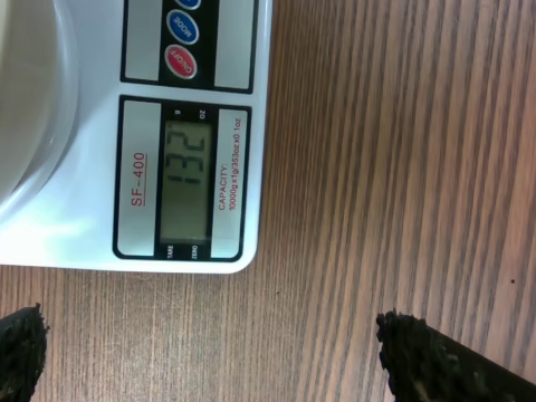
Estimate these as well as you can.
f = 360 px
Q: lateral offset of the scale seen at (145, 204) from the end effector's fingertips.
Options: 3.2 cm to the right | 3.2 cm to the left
3.2 cm to the left
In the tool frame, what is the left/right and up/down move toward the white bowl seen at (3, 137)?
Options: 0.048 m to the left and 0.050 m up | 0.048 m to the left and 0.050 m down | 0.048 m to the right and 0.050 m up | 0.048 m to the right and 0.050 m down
0.048 m to the left and 0.050 m up
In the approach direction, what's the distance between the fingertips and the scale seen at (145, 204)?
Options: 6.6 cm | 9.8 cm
6.6 cm
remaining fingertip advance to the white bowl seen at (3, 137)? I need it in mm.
8 mm
